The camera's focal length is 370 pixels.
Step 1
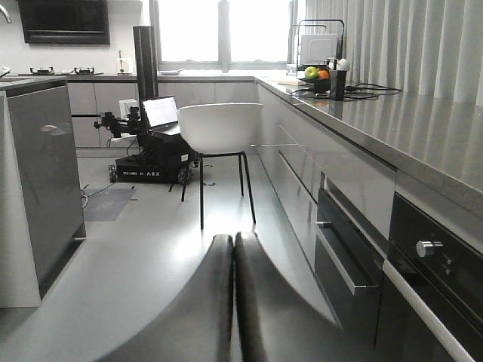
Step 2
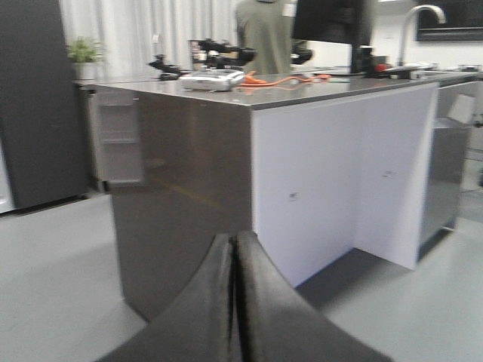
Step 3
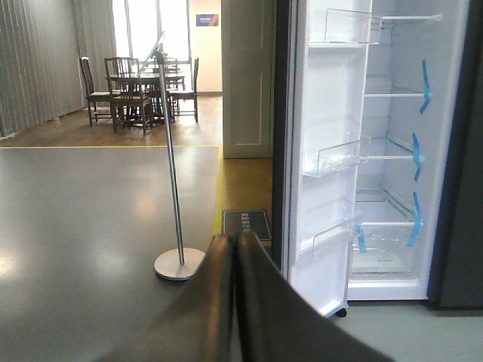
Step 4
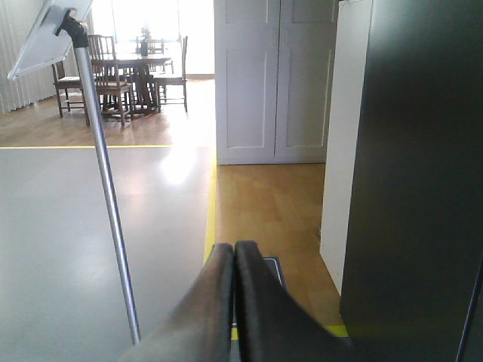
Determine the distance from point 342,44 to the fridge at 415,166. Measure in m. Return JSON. {"value_m": 0.85}
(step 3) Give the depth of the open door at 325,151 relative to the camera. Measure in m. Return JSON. {"value_m": 1.06}
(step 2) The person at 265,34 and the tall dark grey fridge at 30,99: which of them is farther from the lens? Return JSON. {"value": "tall dark grey fridge"}
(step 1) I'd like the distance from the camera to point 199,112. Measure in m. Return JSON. {"value_m": 2.28}
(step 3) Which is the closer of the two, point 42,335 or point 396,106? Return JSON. {"value": "point 42,335"}
